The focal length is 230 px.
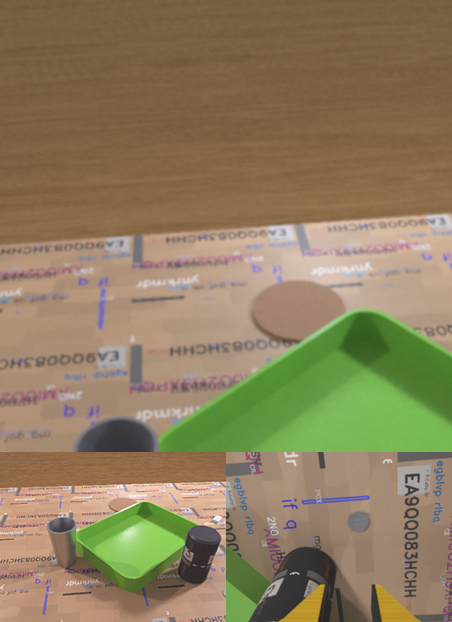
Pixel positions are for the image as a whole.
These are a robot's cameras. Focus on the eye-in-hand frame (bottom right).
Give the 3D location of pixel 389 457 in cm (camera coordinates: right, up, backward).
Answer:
(5.0, 7.9, -22.7)

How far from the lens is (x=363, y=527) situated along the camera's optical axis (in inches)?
10.15

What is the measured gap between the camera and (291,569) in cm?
22.8

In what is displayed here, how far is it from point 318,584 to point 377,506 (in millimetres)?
102

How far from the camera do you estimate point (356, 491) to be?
0.800ft

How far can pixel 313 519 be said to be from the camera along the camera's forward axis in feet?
0.855

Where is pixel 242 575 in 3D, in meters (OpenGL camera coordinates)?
(-0.110, -0.044, -0.271)

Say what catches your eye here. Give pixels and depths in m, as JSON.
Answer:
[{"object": "can", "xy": [292, 589], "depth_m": 0.200}, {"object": "coin", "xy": [358, 521], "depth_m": 0.256}]

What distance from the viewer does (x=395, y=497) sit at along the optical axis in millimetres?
244

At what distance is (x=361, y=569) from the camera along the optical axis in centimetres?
28.4

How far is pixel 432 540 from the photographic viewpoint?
0.261m

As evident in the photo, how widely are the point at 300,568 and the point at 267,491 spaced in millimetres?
91

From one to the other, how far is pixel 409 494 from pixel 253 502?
0.169 meters

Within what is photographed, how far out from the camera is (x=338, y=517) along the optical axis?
10.14 inches
